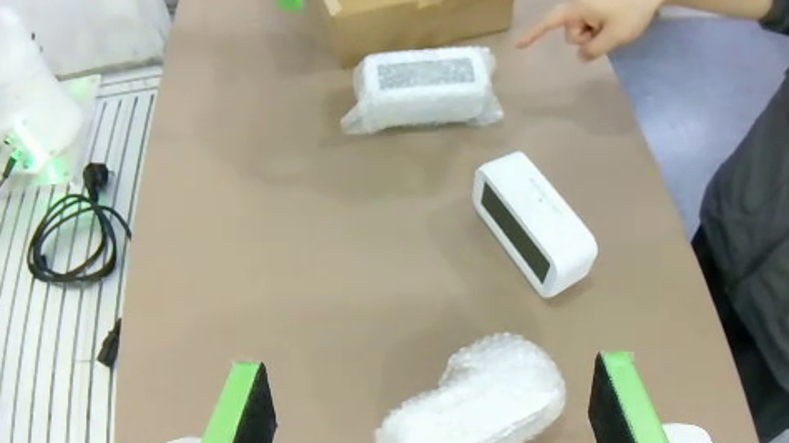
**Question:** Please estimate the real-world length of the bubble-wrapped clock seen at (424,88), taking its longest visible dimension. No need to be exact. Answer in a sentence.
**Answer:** It's 15 centimeters long.

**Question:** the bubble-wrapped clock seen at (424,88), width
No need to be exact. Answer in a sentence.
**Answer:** I'd put it at 9 centimeters.

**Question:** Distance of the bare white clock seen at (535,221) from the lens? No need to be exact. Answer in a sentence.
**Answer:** It's about 54 centimeters away.

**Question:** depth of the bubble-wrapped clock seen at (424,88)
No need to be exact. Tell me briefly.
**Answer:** Depth: 66 centimeters.

